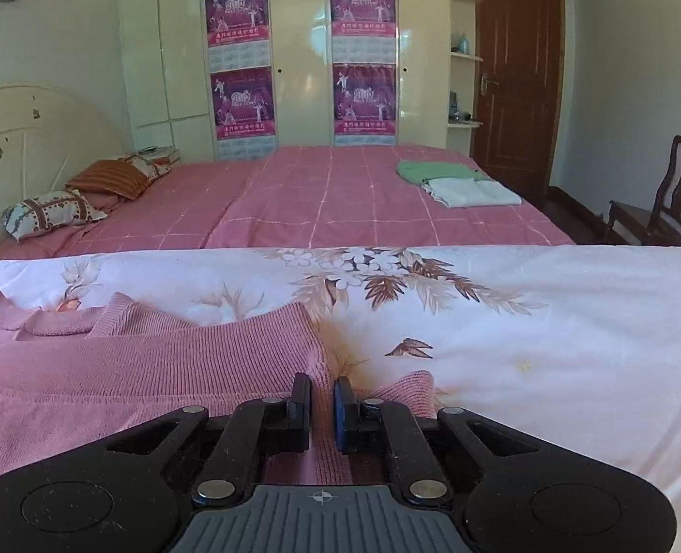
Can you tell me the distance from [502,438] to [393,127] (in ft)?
7.366

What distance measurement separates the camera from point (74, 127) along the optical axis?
1327 mm

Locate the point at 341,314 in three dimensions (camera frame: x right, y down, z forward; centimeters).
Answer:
(0.1, 2.1, 20.3)

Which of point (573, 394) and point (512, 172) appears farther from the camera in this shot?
point (512, 172)

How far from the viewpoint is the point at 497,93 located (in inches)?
91.69

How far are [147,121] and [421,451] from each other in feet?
8.119

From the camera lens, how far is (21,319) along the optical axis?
19.4 cm

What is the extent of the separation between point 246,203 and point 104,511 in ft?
3.379

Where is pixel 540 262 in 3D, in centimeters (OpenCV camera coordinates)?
(15.2, -1.3, 24.6)

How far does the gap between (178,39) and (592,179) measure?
3044 mm

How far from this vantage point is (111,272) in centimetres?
24.3

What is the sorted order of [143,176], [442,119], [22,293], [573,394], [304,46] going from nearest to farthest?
[573,394] < [22,293] < [143,176] < [304,46] < [442,119]

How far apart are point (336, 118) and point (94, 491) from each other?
223.7cm

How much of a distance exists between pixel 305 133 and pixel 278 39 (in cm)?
62.6

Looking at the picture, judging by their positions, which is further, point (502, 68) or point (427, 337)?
point (502, 68)

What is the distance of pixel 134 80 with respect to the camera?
1.771 m

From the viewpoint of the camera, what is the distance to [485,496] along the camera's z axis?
5.1cm

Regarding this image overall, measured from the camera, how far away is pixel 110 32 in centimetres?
147.1

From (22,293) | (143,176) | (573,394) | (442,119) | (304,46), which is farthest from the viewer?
(442,119)

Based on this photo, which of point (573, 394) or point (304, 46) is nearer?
point (573, 394)

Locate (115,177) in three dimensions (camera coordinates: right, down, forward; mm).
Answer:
(-962, -445, 1306)

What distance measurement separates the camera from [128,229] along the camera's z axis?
3.430ft

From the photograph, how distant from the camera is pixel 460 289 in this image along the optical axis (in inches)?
8.49
